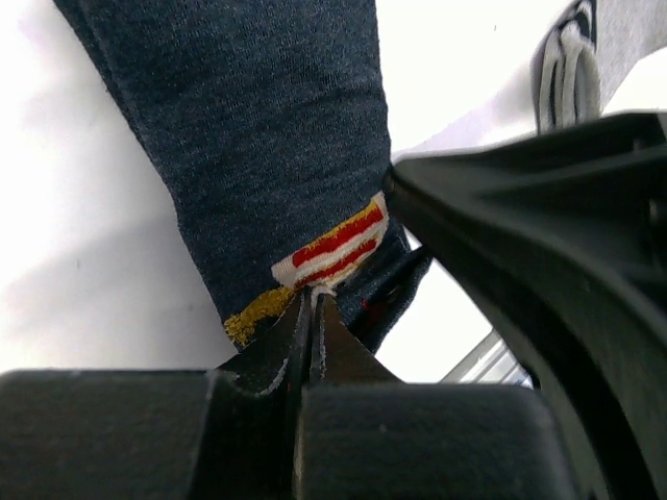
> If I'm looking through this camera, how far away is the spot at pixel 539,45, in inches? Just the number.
8.0
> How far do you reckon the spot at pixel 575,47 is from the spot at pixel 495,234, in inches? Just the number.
5.4
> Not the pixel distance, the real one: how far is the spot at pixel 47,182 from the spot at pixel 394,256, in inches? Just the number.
4.4
